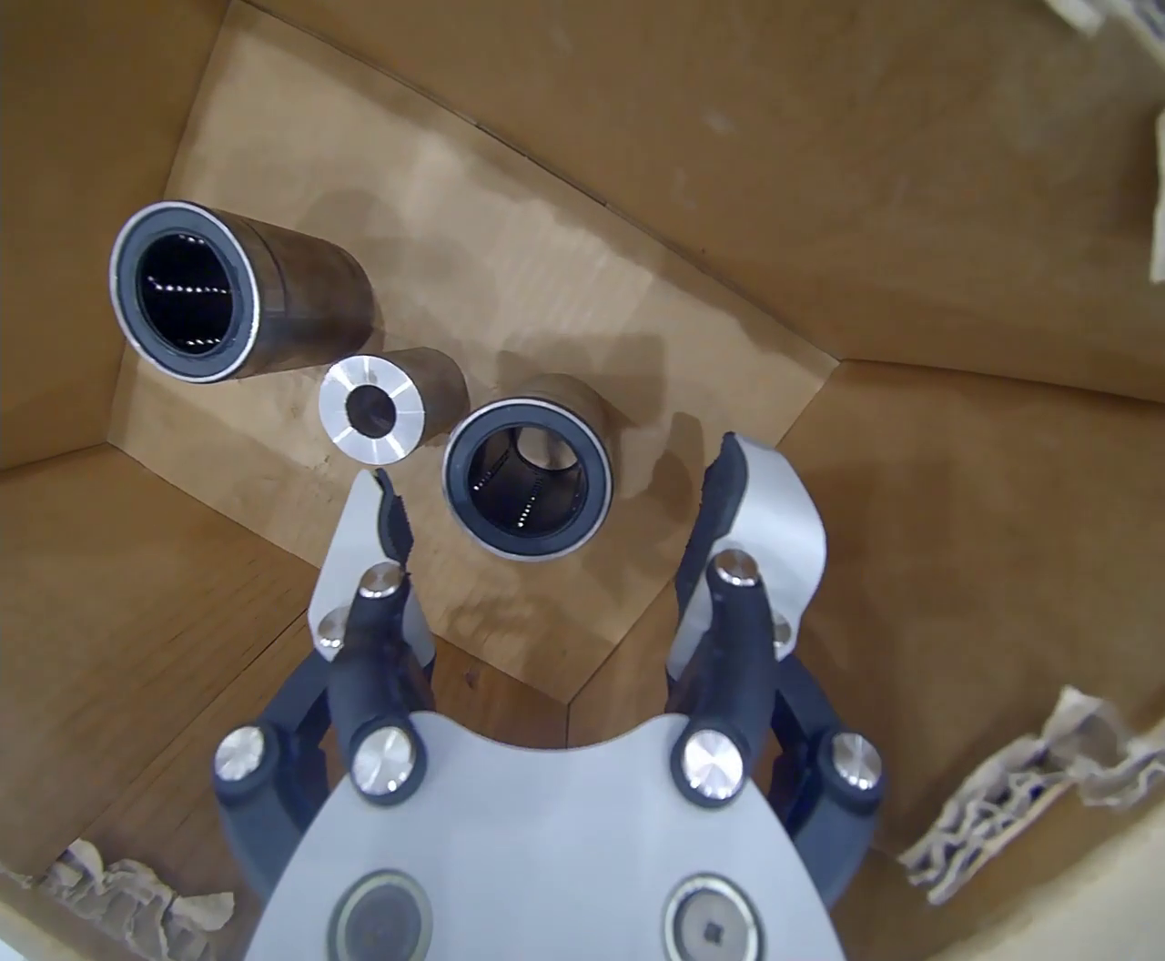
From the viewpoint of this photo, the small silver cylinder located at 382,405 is 155 millimeters away.
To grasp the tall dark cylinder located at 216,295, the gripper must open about 50 millimeters.
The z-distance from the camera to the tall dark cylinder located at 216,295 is 152 millimeters.
